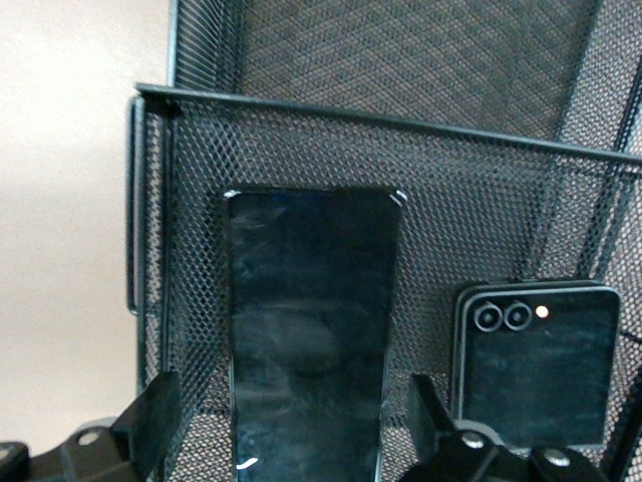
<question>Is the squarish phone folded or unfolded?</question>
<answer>The squarish phone is folded.</answer>
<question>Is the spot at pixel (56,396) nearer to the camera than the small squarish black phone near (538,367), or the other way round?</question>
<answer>The small squarish black phone near (538,367)</answer>
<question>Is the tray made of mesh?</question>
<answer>Yes, the tray is made of mesh.</answer>
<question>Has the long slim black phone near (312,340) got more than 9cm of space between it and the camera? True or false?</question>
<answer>True</answer>
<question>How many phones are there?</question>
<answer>Two phones.</answer>
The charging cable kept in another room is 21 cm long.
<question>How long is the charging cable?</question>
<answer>The charging cable is 21 cm long.</answer>
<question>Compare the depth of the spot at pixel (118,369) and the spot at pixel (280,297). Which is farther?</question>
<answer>The spot at pixel (118,369)</answer>
